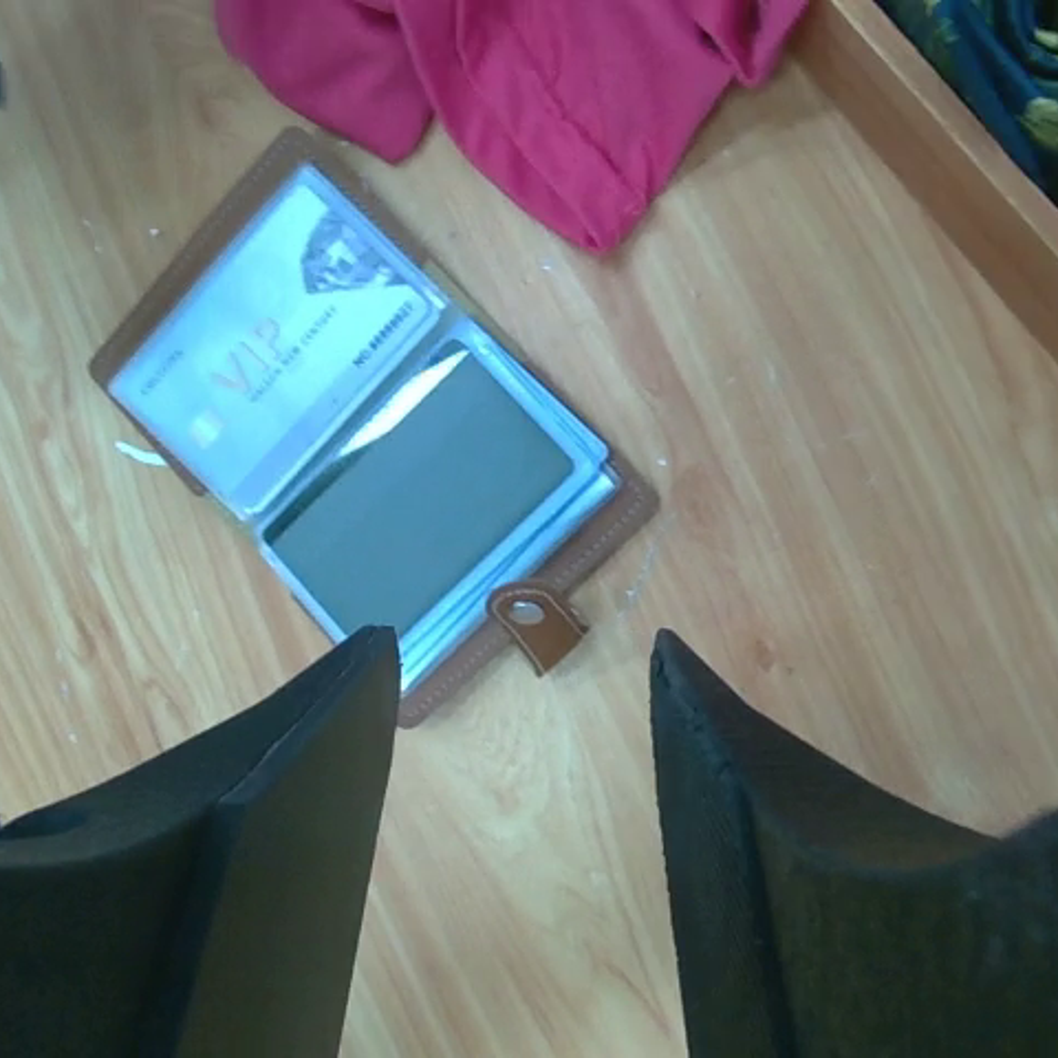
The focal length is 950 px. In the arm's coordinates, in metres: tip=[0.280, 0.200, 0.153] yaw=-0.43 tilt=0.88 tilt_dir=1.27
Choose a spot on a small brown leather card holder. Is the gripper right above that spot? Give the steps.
Small brown leather card holder: pixel (532, 622)
Spot straight below the gripper: (606, 592)
Gap right in the image ≈ -0.020 m
Gap up in the image ≈ -0.008 m
Image right, in the arm's axes = (cos(yaw), sin(yaw)) = (cos(-0.43), sin(-0.43)) = (0.909, -0.417)
Image up, in the arm's axes = (-sin(yaw), cos(yaw)) = (0.417, 0.909)
Move = gap right × image right + gap up × image up = -0.020 × (0.909, -0.417) + (-0.008) × (0.417, 0.909) = (-0.022, 0.001) m
New position = tip + move = (0.280, 0.200) + (-0.022, 0.001) = (0.258, 0.201) m
Length of the move = √((-0.022)² + 0.001²) = 0.022 m
Lined up (within 0.02 m)? 0.022 ≥ 0.02, so no
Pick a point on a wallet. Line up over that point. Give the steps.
Wallet: pixel (272, 395)
Spot straight below the gripper: (606, 592)
Gap right in the image ≈ -0.102 m
Gap up in the image ≈ 0.059 m
Image right, in the arm's axes = (cos(yaw), sin(yaw)) = (cos(-0.43), sin(-0.43)) = (0.909, -0.417)
Image up, in the arm's axes = (-sin(yaw), cos(yaw)) = (0.417, 0.909)
Move = gap right × image right + gap up × image up = -0.102 × (0.909, -0.417) + 0.059 × (0.417, 0.909) = (-0.068, 0.096) m
New position = tip + move = (0.280, 0.200) + (-0.068, 0.096) = (0.212, 0.296) m
Length of the move = √((-0.068)² + 0.096²) = 0.118 m
Lined up to begin with (within 0.02 m)? 0.118 ≥ 0.02, so no
